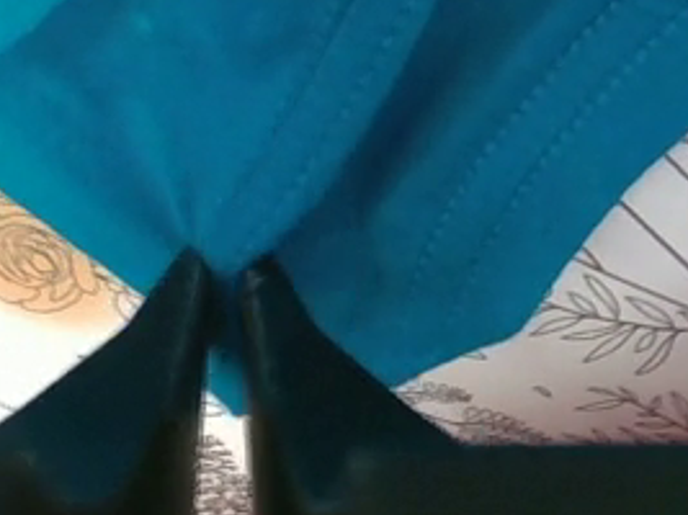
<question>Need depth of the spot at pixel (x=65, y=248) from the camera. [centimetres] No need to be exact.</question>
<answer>17 centimetres</answer>
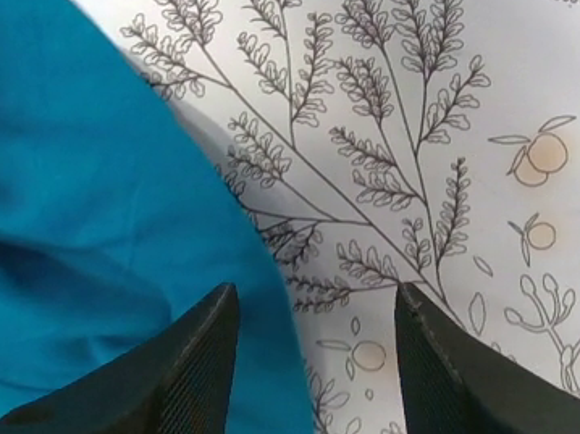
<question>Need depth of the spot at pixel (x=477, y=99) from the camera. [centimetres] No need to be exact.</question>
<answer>15 centimetres</answer>
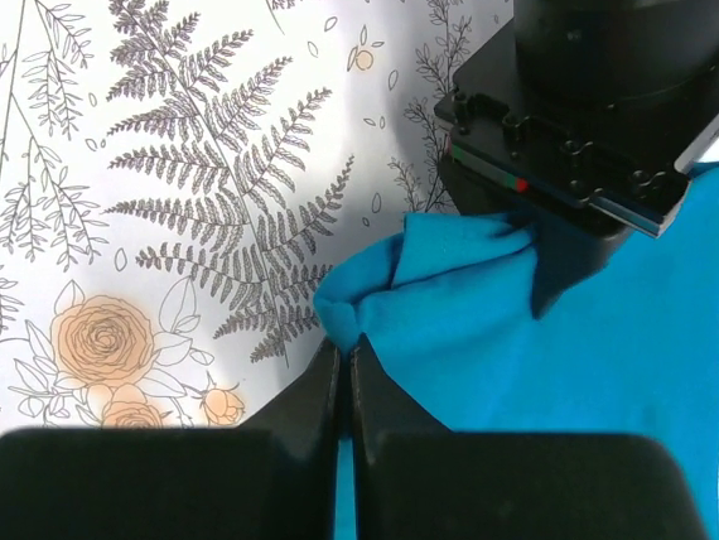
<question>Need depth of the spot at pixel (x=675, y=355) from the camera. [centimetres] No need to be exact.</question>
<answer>24 centimetres</answer>
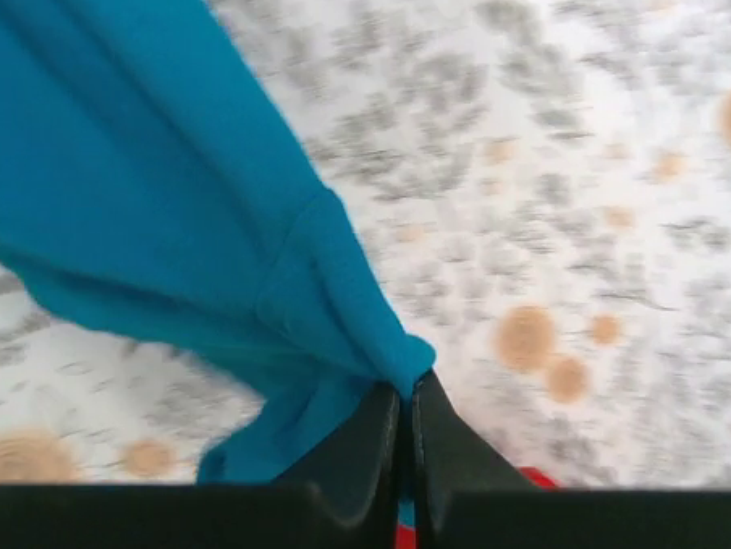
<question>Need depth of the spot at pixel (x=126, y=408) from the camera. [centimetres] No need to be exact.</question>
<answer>31 centimetres</answer>
